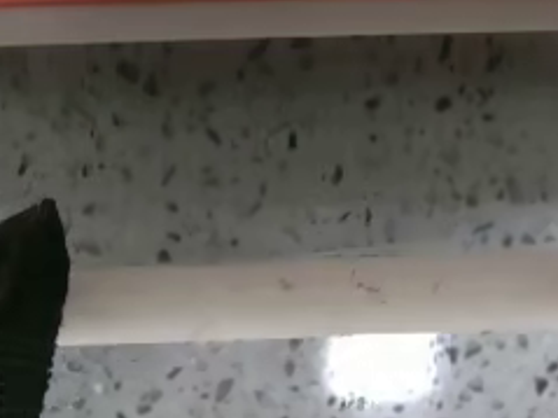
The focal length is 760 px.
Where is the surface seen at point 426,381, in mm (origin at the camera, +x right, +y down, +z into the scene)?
(32, 38, 163)

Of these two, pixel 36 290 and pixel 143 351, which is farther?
pixel 143 351

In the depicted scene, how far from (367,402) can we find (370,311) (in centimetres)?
4.6

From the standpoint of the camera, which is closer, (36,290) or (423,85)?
(36,290)

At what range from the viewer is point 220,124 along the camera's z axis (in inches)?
5.79

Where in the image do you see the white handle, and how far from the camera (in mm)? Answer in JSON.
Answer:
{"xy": [351, 288], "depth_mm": 127}

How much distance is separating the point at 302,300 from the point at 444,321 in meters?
0.024

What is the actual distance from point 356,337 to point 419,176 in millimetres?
37

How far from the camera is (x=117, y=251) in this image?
15.4 centimetres

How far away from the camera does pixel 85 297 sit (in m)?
0.129

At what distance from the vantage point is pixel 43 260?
10.7 cm

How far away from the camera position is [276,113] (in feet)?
0.481

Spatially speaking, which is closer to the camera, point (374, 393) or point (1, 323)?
point (1, 323)

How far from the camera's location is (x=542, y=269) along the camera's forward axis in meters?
0.127

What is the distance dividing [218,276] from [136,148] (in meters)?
0.034

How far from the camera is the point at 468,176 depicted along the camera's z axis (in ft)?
0.493

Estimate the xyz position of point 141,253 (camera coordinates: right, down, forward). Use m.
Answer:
(-0.028, 0.009, 0.154)

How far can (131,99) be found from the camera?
14.6 centimetres
